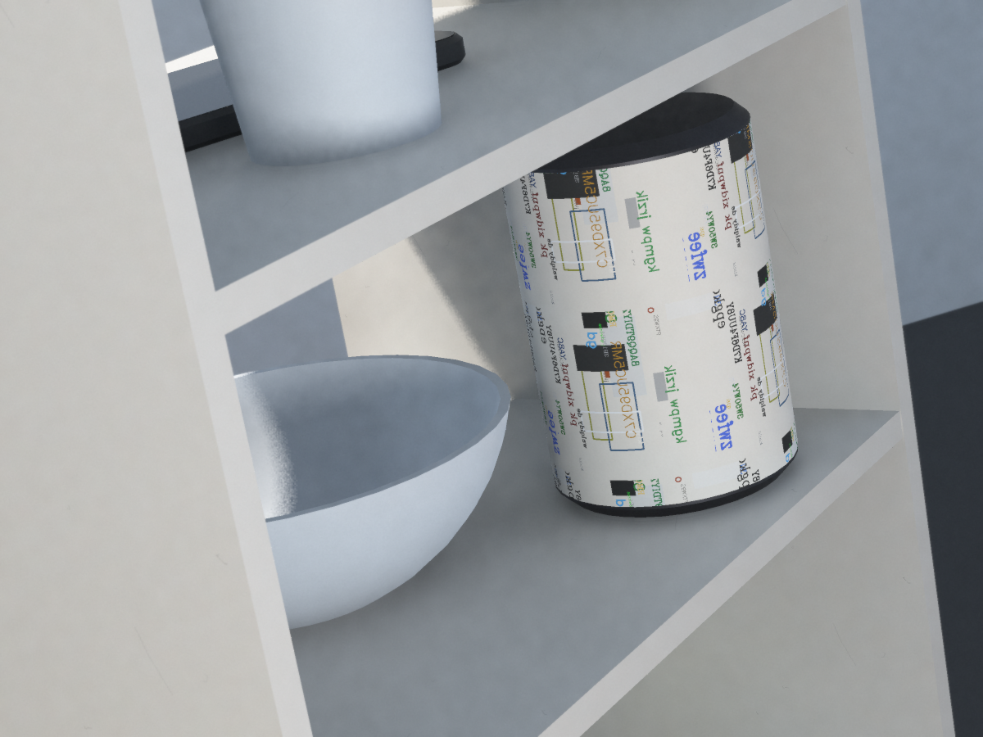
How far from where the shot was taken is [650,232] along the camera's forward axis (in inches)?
25.36

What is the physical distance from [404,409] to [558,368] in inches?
2.41

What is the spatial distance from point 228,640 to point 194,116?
176mm

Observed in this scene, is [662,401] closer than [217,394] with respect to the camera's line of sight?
No

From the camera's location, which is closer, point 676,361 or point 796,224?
point 676,361

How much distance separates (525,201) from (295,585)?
13.0 centimetres

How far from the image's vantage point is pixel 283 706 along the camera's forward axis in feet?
1.550

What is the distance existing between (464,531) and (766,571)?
0.129 metres

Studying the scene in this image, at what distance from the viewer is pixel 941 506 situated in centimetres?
361.1

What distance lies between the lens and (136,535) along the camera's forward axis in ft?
1.559

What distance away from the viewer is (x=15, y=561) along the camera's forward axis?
498 millimetres

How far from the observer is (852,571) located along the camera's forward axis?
29.66 inches

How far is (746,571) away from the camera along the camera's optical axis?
641 millimetres

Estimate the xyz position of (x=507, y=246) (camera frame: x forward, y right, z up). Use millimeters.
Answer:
(782, 5, 41)

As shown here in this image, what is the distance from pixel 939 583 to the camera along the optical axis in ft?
10.961

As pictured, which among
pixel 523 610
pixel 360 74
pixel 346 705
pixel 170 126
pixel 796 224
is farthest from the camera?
pixel 796 224

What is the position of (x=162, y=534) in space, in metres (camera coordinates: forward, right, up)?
(0.471, -0.066, -0.034)

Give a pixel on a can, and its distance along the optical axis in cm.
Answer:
(655,313), 65.1 cm
